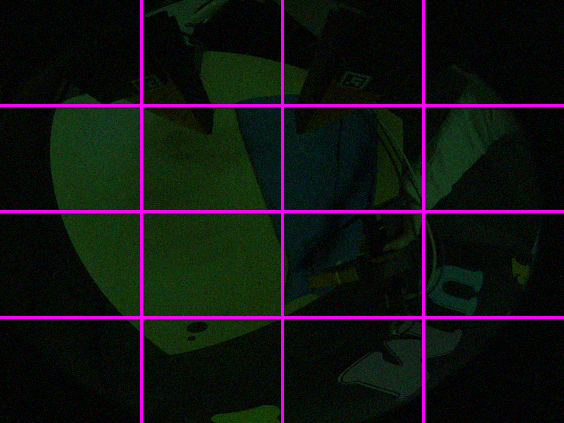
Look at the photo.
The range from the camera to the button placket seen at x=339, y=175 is 17.9 in.
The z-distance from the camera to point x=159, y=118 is 7.4 in.
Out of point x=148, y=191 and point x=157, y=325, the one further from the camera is point x=157, y=325.
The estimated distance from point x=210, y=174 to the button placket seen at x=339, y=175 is 12.5 in.
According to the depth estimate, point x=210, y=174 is 10.5 in from the camera.
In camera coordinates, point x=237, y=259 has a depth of 14.1 in.
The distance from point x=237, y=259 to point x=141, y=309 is 9.5 in.
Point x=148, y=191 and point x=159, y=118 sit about 4.7 in from each other.
